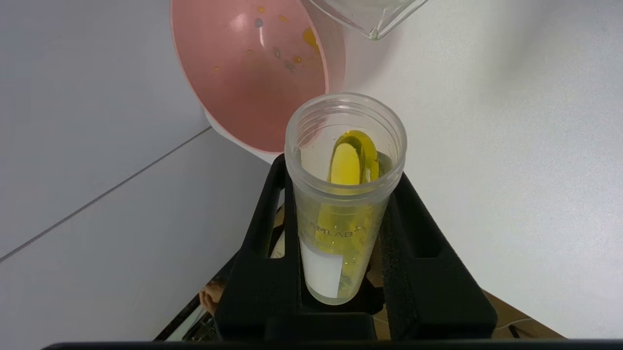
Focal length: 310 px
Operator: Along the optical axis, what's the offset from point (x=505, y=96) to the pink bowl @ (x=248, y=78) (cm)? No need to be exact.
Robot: 8
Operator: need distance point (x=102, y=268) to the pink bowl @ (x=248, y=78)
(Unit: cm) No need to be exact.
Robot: 30
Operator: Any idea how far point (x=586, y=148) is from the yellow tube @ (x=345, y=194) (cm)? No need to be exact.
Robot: 21
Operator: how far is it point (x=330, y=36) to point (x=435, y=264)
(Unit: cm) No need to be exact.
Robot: 17
